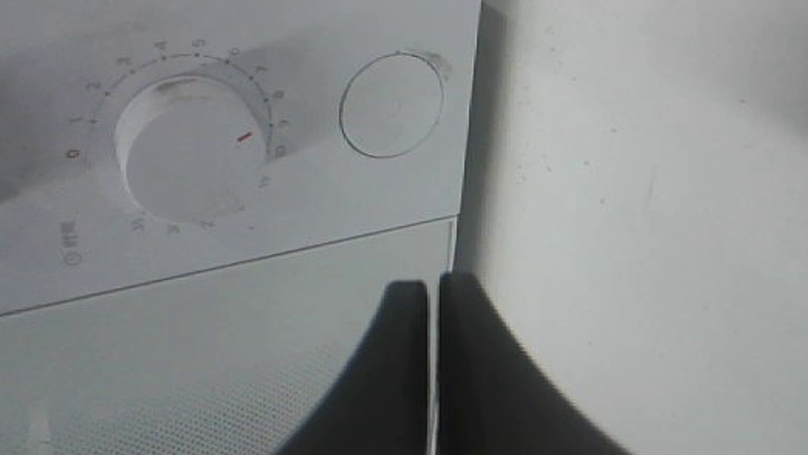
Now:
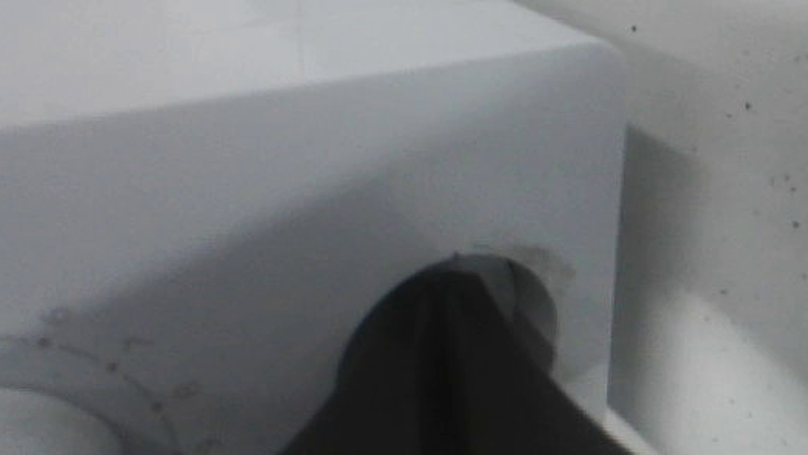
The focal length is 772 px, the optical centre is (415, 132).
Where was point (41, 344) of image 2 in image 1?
[226, 62]
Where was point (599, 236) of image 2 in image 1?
[466, 53]
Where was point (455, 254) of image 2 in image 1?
[397, 51]
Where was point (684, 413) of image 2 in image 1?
[507, 155]
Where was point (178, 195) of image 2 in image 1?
[284, 6]
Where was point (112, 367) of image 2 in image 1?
[251, 78]
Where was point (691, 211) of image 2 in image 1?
[515, 49]
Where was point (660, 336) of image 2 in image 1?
[499, 117]
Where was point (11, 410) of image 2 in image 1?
[217, 85]
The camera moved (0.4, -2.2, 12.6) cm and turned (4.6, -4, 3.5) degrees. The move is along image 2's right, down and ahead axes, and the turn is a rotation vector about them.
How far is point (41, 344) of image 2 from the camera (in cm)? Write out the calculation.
In image 1: (226, 62)
Lens distortion: small
Without the rotation = (226, 62) rotated by (-4.6, 4, -3.5) degrees = (281, 135)
Disparity in x = 281 - 41 = 240 px
Pixels from centre = 281 - 415 = -134 px
Depth = (focal length * move right - pixels from centre * move ahead) / disparity = (772 * 0.4 - (-134) * 12.6) / 240 = (308.8 - (-1688.4)) / 240 = 1997.2 / 240 = 8.3 cm
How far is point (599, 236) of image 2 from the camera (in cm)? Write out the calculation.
In image 1: (466, 53)
Lens distortion: small
Without the rotation = (466, 53) rotated by (-4.6, 4, -3.5) degrees = (517, 110)
Disparity in y = 110 - 236 = -126 px
Pixels from centre = 110 - 132 = -22 px
Depth = (focal length * move down - pixels from centre * move ahead) / disparity = (772 * (-2.2) - (-22) * 12.6) / (-126) = (-1698.4 - (-277.2)) / (-126) = -1421.2 / (-126) = 11.3 cm
